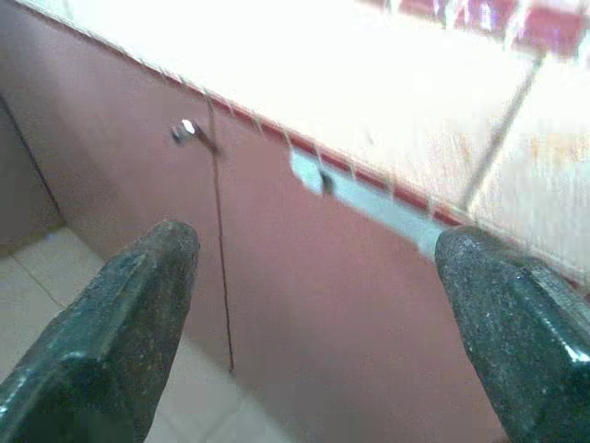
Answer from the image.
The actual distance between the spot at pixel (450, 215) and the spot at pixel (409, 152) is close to 3.3 centimetres.
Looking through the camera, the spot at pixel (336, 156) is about 18.6 centimetres away.
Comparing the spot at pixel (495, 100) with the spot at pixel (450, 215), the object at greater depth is the spot at pixel (450, 215).
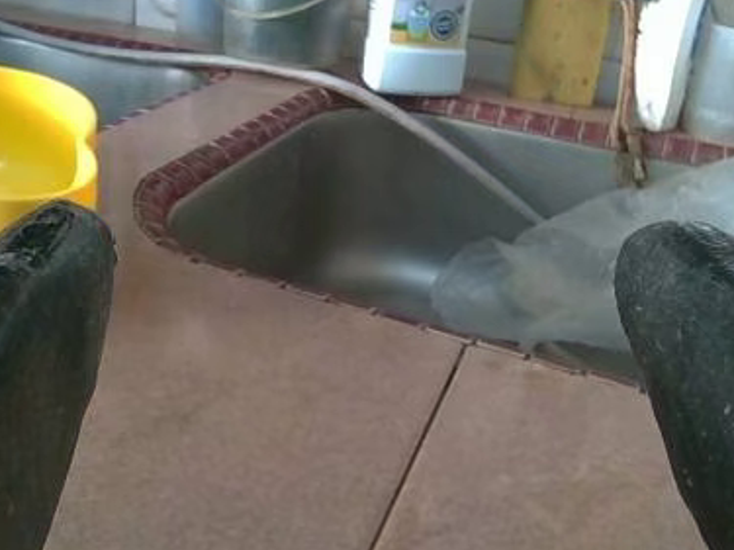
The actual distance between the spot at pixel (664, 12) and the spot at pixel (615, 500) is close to 41.4 centimetres.
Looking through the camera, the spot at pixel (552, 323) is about 48.0 centimetres away.
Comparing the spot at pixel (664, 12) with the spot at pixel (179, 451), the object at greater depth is the spot at pixel (664, 12).
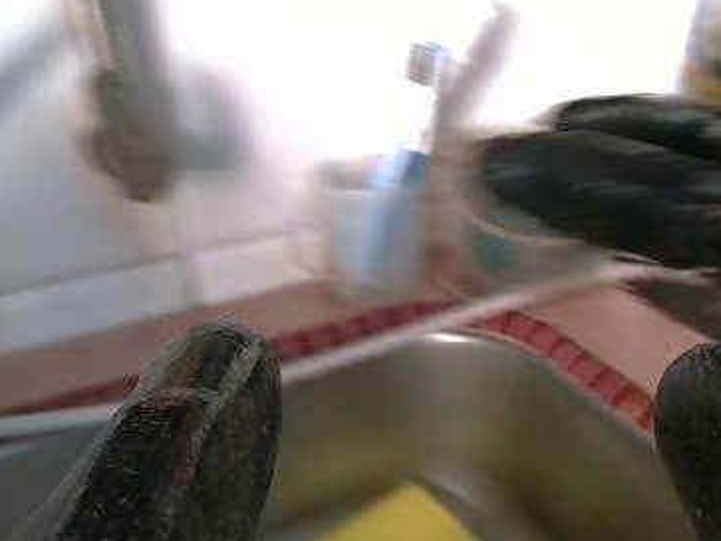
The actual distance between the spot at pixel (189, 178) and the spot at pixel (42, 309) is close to 11.3 centimetres.
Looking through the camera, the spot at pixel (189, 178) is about 48.0 centimetres away.
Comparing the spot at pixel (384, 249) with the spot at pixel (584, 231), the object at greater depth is the spot at pixel (384, 249).
